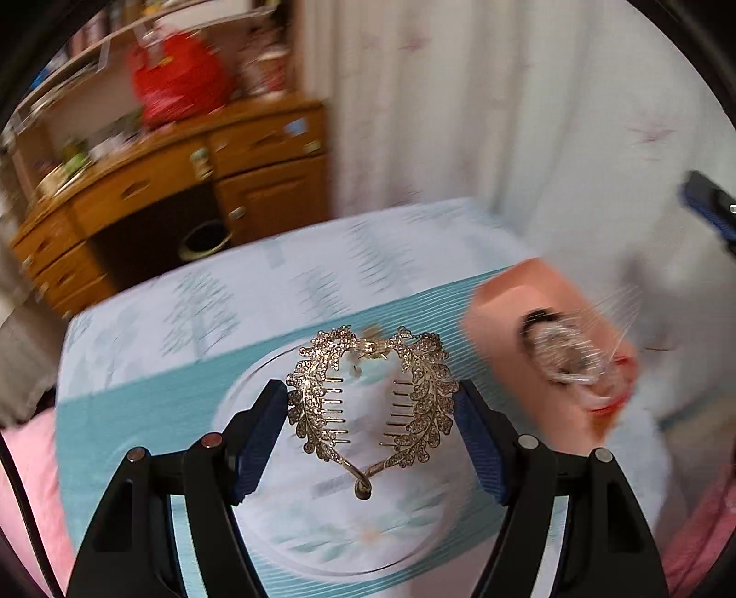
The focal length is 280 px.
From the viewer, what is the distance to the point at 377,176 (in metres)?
0.574

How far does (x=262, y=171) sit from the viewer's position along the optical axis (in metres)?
0.728

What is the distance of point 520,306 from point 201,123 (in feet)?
2.823

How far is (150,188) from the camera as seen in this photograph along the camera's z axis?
575mm

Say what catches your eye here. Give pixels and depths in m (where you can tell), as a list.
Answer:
- gold hair comb [370, 400]
- tree-print table [257, 294]: 0.283 m

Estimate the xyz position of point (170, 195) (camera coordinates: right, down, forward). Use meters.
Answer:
(-0.569, -0.338, 0.629)

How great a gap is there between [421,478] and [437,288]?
19.1cm

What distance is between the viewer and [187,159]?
0.583m

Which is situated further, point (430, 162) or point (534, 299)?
point (430, 162)

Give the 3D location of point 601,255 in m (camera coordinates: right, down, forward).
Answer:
(0.284, -0.068, 0.250)

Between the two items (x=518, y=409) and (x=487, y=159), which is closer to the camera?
(x=518, y=409)

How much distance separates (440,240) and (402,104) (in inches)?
12.72

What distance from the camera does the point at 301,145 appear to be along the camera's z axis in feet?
2.366

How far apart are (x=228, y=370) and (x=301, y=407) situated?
154 millimetres

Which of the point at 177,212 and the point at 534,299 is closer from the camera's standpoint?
the point at 534,299

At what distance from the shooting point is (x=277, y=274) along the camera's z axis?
0.300 m

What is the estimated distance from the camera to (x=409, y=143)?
0.509 metres

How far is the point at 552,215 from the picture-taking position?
11.80 inches
